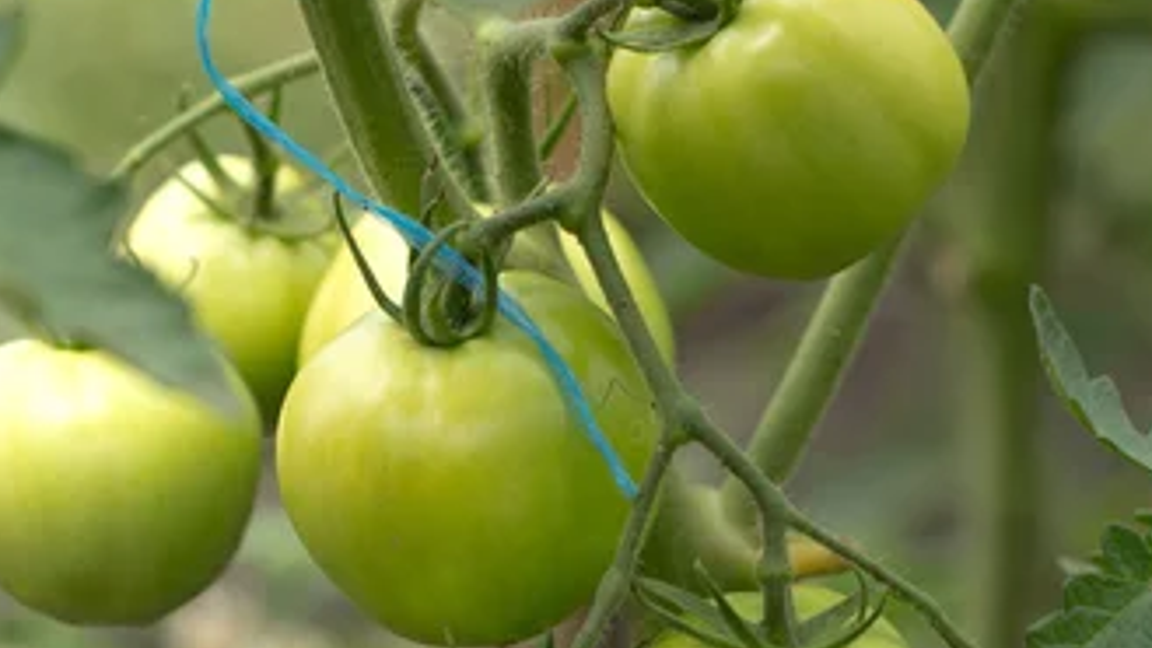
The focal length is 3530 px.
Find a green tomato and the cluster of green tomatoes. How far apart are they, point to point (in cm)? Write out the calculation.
Green tomato: pixel (463, 471), depth ~ 64.8 cm
Cluster of green tomatoes: pixel (512, 513), depth ~ 65.3 cm
Gap in the image plane ~ 1.2 cm
Depth gap = 65.3 - 64.8 = 0.5 cm
Total distance = sqrt(gap in the image plane**2 + depth gap**2) = sqrt(1.2**2 + 0.5**2) = 1.3 cm
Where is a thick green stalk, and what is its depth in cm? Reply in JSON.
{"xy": [975, 47], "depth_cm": 73.1}
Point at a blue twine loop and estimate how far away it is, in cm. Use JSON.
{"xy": [313, 159], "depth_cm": 71.6}
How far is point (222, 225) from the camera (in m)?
0.76
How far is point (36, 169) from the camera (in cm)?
52.8
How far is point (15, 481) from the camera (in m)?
0.70
